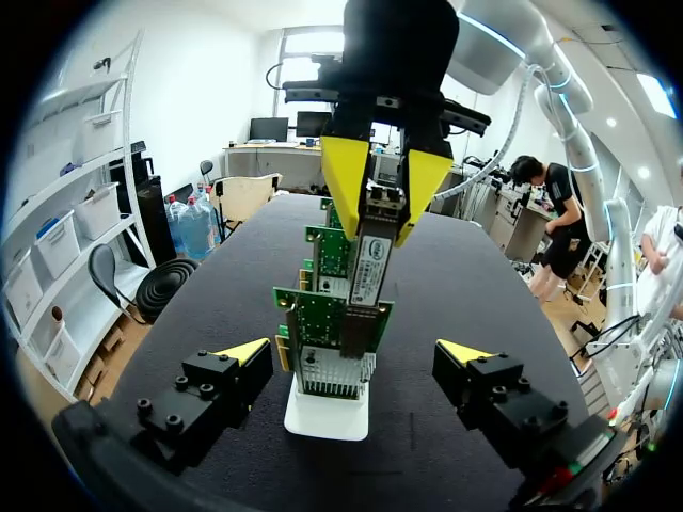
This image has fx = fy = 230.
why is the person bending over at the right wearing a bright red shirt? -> the shirt on the person bending over at the right is actually black, not red.
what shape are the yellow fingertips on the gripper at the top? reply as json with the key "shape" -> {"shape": "tapered wedge"}
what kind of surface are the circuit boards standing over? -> a dark table top
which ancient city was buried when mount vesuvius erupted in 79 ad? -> pompeii was buried by the eruption, along with nearby towns like herculaneum.
Please give distance of point <324, 255> from point <508, 175>. Give it in metres. Format: JSON -> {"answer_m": 2.203}
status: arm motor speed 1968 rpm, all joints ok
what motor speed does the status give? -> the status gives an arm motor speed of 1968 rpm.
Could you tell me how far apart point <276, 117> and point <286, 406> really are? Give it in metres. Format: JSON -> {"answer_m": 3.302}
